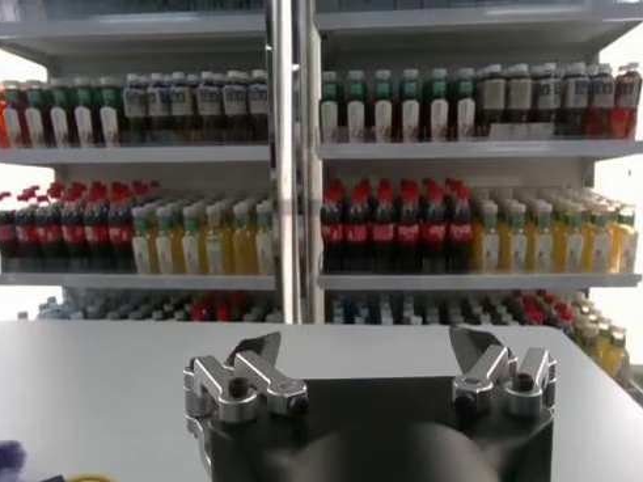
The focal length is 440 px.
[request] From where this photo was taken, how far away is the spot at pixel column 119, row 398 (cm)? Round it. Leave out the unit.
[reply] 51
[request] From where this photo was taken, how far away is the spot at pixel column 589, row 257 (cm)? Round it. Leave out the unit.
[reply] 112
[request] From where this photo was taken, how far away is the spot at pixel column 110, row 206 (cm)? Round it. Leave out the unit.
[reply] 129
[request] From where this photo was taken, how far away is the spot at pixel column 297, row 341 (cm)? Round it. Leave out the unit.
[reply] 63
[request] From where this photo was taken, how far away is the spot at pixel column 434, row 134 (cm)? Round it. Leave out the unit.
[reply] 116
